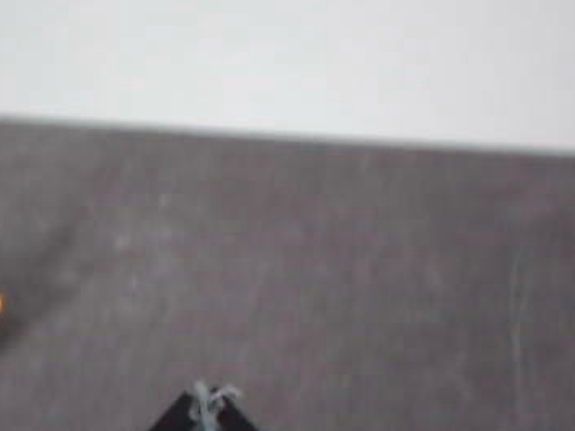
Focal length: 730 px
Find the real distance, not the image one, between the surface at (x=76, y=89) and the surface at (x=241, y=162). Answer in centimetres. 20.8
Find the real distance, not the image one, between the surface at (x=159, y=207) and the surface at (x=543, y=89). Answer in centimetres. 41.0
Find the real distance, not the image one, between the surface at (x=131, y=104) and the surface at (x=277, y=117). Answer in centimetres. 15.4
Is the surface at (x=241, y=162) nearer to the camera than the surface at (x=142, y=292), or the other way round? surface at (x=142, y=292)
